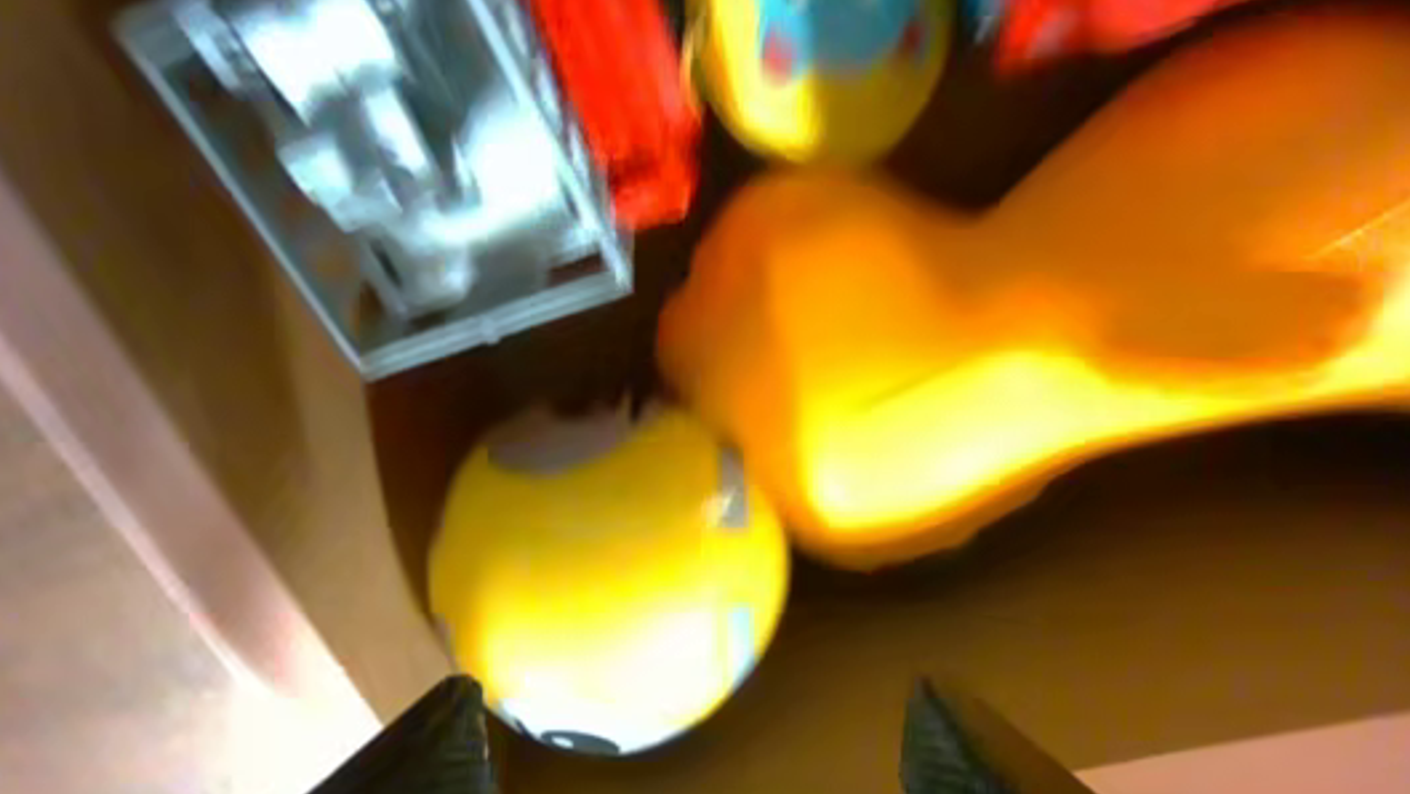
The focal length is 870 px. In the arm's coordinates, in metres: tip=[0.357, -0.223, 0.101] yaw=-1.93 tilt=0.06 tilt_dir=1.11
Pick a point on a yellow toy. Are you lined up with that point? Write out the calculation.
Yellow toy: at (609, 560)
Going straight down, the gripper lands at: (713, 529)
Gap right in the image ≈ -0.015 m
Gap up in the image ≈ -0.005 m
Image right, in the arm's axes = (cos(yaw), sin(yaw)) = (cos(-1.93), sin(-1.93)) = (-0.352, -0.936)
Image up, in the arm's axes = (-sin(yaw), cos(yaw)) = (0.936, -0.352)
Move = gap right * image right + gap up * image up = -0.015 * (-0.352, -0.936) + (-0.005) * (0.936, -0.352) = (0.001, 0.016) m
Goal = tip + move = (0.357, -0.223) + (0.001, 0.016) = (0.358, -0.207) m
Length of the move = sqrt(0.001^2 + 0.016^2) = 0.016 m
Lined up (within 0.02 m)? 0.016 < 0.02, so yes
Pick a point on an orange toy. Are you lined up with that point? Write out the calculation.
Orange toy: at (1267, 254)
Going straight down, the gripper lands at: (713, 529)
Gap right in the image ≈ 0.072 m
Gap up in the image ≈ 0.041 m
Image right, in the arm's axes = (cos(yaw), sin(yaw)) = (cos(-1.93), sin(-1.93)) = (-0.352, -0.936)
Image up, in the arm's axes = (-sin(yaw), cos(yaw)) = (0.936, -0.352)
Move = gap right * image right + gap up * image up = 0.072 * (-0.352, -0.936) + 0.041 * (0.936, -0.352) = (0.013, -0.082) m
Goal = tip + move = (0.357, -0.223) + (0.013, -0.082) = (0.370, -0.305) m
Length of the move = sqrt(0.013^2 + (-0.082)^2) = 0.083 m
Lined up (within 0.02 m)? 0.083 >= 0.02, so no
